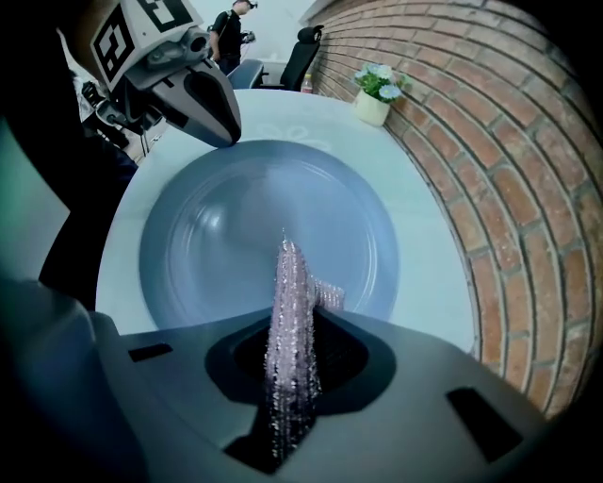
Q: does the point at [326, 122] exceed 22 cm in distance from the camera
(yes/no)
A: Yes.
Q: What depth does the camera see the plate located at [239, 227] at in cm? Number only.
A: 14.0
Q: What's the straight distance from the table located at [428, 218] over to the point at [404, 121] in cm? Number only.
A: 30.9
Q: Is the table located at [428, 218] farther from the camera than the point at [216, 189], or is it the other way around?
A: table located at [428, 218]
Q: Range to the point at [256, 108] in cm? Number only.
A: 26.4
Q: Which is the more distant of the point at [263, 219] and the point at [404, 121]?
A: point at [404, 121]
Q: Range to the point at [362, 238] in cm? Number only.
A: 15.0
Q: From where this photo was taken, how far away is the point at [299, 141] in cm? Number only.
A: 22.3
